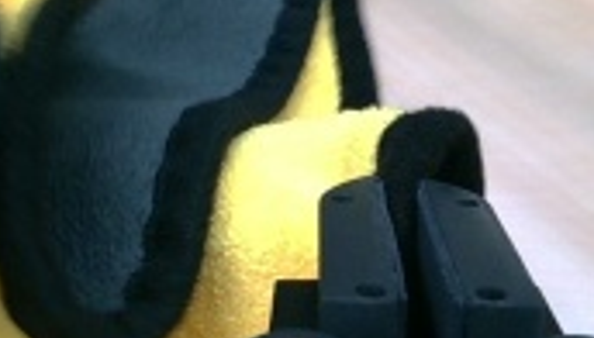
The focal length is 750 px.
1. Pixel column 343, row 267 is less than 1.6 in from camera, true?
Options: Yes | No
No
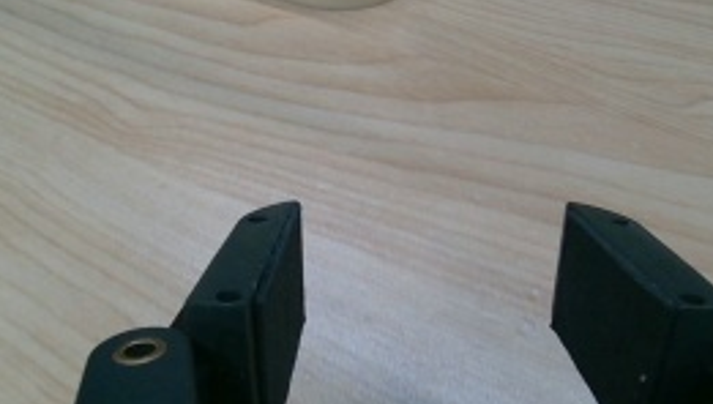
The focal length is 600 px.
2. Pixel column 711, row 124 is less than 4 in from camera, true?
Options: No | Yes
No
